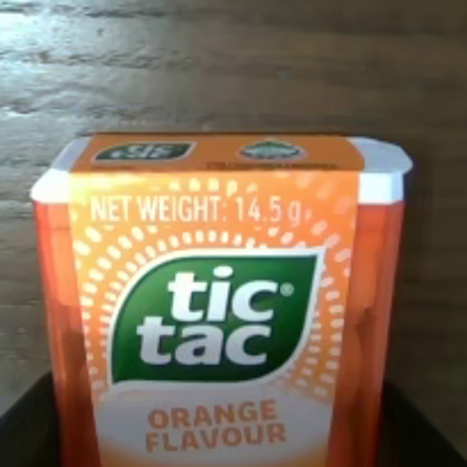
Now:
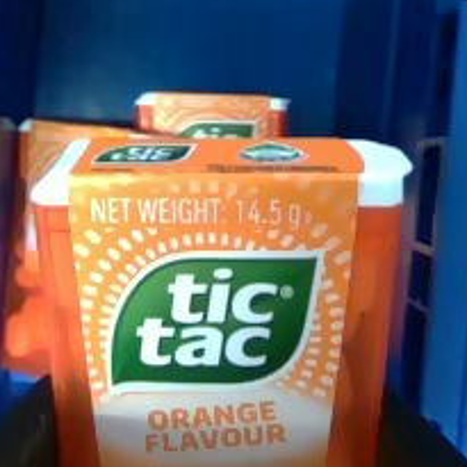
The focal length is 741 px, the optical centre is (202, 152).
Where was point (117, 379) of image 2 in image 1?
moved
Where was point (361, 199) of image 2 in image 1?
moved
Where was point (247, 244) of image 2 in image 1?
moved
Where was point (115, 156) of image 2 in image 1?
moved
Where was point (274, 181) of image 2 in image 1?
moved
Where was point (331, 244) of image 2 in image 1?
moved
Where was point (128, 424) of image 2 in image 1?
moved
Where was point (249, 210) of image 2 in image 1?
moved
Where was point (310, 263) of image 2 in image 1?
moved
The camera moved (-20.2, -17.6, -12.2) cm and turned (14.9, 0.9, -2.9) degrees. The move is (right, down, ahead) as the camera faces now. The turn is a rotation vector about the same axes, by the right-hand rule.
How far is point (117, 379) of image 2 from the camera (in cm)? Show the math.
Same point in image 1: it moved, so can't triangulate
Depth by eye ≈ 7.7 cm
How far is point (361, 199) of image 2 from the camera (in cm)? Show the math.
Same point in image 1: it moved, so can't triangulate
Depth by eye ≈ 7.4 cm
